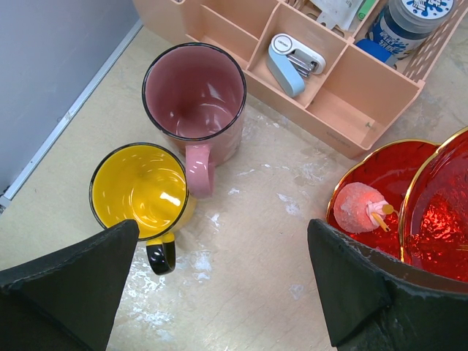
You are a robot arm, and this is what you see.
1. In the picture, would the yellow mug at pixel (x=139, y=182) be moved right or left to get to the pink sweet at pixel (x=355, y=197)?
right
2. Going by the image alone, is the stapler at pixel (x=291, y=61) on the right or the left of the pink mug at pixel (x=194, y=91)?
right
3. Is the stapler at pixel (x=291, y=61) too wide to fit between gripper fingers that open to 7 centimeters? (Y/N)
N
